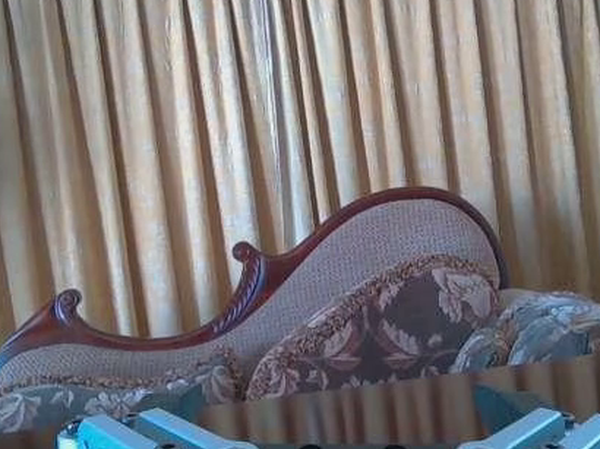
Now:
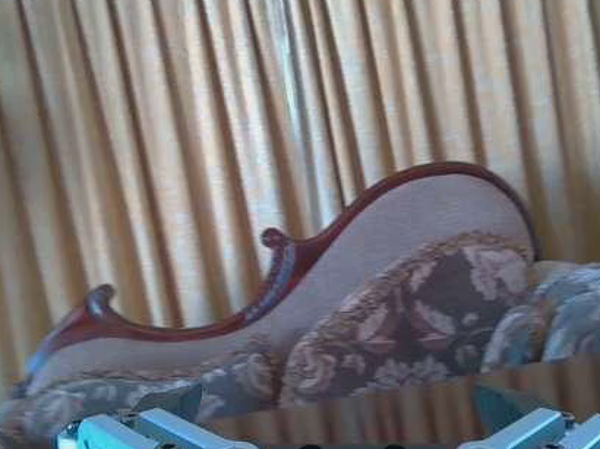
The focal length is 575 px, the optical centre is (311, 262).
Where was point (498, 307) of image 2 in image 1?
[462, 330]
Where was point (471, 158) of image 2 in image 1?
[444, 185]
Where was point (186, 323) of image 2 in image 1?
[152, 333]
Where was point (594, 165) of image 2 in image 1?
[562, 201]
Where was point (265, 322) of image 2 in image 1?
[232, 335]
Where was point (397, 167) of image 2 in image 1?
[371, 190]
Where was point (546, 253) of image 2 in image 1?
[512, 281]
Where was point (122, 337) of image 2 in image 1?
[85, 343]
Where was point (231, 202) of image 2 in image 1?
[206, 216]
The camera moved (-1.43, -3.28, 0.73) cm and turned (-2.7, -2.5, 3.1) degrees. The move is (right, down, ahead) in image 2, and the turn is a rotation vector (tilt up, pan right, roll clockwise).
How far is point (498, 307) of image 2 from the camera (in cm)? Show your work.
Match in image 1: (462, 330)
Lens distortion: small
Without the rotation = (462, 330) rotated by (2.7, 2.5, -3.1) degrees = (491, 294)
Shift in y = 294 - 307 = -13 px
Pixels from centre = 294 - 262 = 32 px
Depth = (focal length · move down - pixels from centre · move ahead) / shift = (575 · (-3.28) - 32 · 0.73) / (-13) = (-1886 - 23.36) / (-13) = -1909.36 / (-13) = 146.9 cm
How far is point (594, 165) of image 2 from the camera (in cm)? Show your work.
Match in image 1: (562, 201)
Lens distortion: small
Without the rotation = (562, 201) rotated by (2.7, 2.5, -3.1) degrees = (590, 157)
Shift in y = 157 - 165 = -8 px, too small to triangulate
Depth ≈ 230.8 cm
